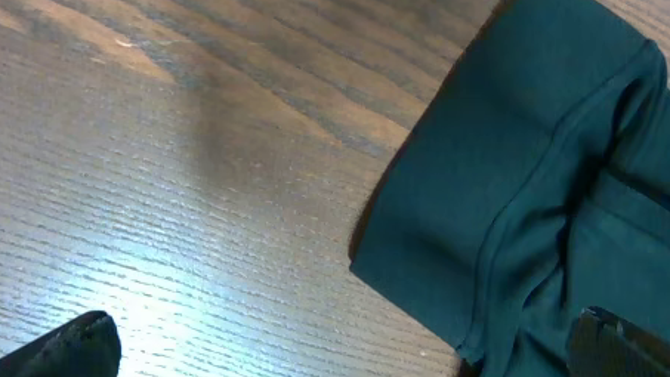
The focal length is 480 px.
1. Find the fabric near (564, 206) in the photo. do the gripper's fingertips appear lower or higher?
Lower.
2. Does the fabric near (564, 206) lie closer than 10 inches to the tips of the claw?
Yes.
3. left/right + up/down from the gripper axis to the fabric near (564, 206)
Right by 4.5 inches / down by 2.2 inches.
